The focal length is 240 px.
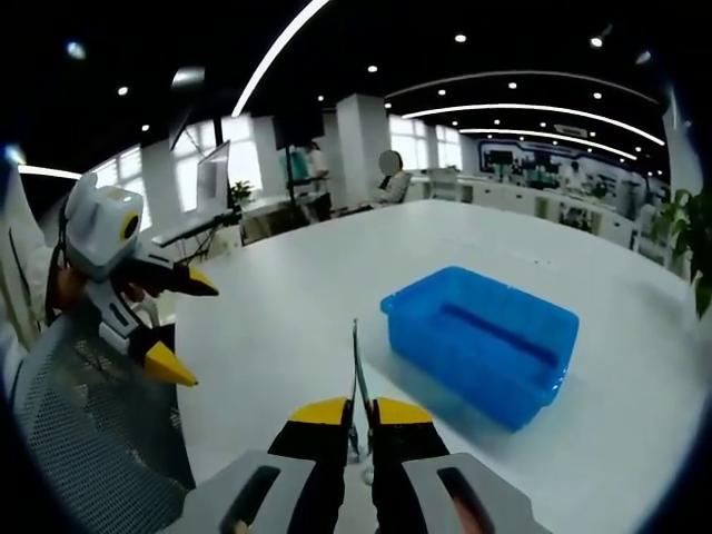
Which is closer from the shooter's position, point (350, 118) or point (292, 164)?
point (292, 164)

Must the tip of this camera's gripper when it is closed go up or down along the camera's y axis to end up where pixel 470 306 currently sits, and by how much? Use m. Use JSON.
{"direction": "up", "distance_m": 0.038}

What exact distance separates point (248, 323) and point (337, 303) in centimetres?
12.7

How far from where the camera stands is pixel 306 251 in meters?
0.528

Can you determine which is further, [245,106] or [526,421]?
[245,106]

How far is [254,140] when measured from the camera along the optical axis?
3.570 metres

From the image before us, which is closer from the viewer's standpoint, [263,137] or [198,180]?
[198,180]

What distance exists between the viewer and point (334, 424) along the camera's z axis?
7.6 cm

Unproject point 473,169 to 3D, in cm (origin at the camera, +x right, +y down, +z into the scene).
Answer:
(303.9, -307.9, 514.4)

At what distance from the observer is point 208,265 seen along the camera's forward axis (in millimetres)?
553

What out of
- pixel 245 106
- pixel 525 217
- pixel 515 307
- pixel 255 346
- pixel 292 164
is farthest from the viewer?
pixel 245 106

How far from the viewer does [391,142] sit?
4022 mm

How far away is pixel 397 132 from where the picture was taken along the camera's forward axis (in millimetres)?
4725

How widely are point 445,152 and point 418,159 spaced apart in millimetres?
789

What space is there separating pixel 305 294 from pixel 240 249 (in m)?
0.404

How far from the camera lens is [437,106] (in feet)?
13.023

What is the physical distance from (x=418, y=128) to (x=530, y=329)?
632.8 cm

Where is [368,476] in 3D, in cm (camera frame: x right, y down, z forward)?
(0.7, 12.6, 11.8)

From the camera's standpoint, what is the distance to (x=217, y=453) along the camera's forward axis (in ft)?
0.417

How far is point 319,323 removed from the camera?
28.2 cm

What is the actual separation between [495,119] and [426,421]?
6.797 meters

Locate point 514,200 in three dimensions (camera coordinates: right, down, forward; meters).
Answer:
(1.676, -0.915, 2.003)

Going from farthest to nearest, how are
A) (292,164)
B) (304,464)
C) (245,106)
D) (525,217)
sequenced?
(245,106) > (292,164) > (525,217) > (304,464)

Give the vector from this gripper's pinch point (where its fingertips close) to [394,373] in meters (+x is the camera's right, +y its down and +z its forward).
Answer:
(0.028, 0.017, 0.075)

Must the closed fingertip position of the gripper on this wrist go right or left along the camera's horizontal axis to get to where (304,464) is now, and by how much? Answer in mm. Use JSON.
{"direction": "left", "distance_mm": 19}

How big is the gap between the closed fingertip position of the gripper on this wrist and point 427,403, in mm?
74

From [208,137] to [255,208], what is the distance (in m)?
2.870
